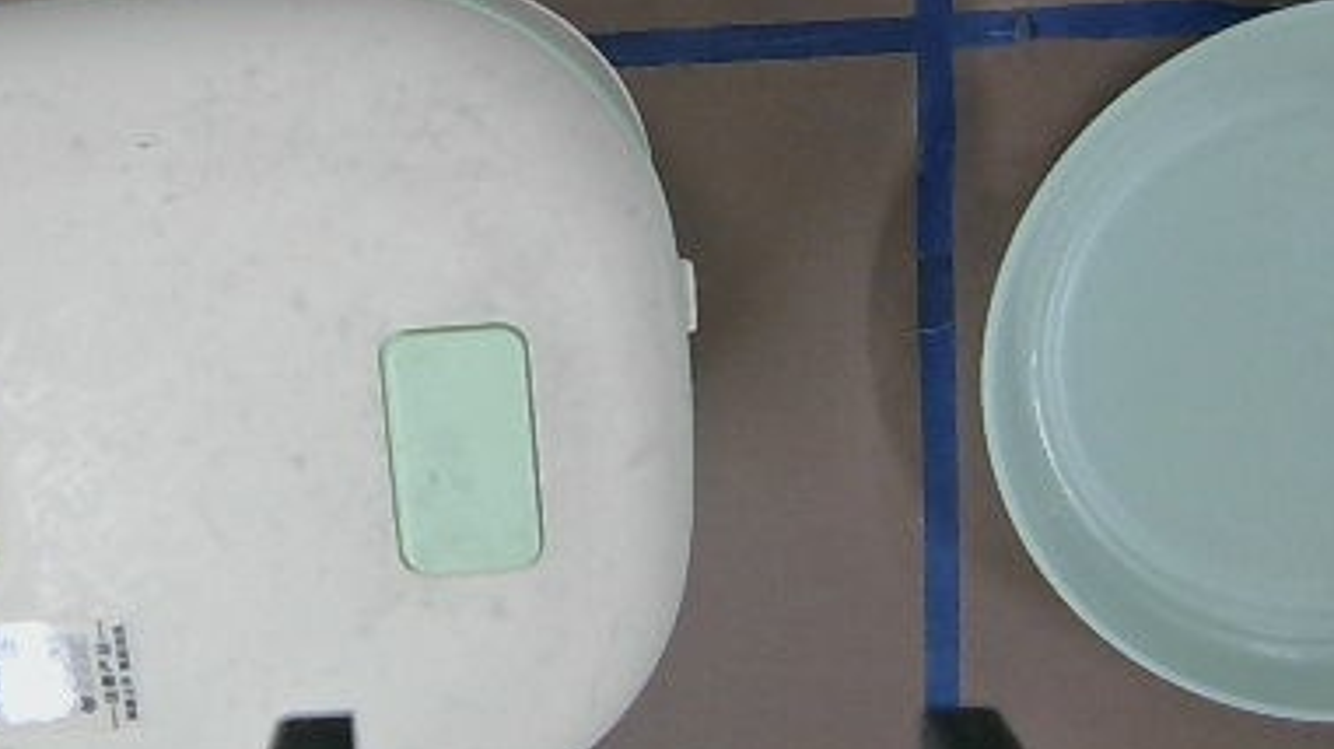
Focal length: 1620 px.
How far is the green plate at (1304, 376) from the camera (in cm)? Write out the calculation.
True span ≈ 19.9 cm
Edges: (1305, 8), (1305, 715)
Apparent span = 715 − 8 = 707 px
Depth = focal length × true span ÷ apparent span = 1620 × 19.9 ÷ 707 = 45.6 cm
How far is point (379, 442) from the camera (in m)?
0.286
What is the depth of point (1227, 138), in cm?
43.8
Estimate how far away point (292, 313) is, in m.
0.283
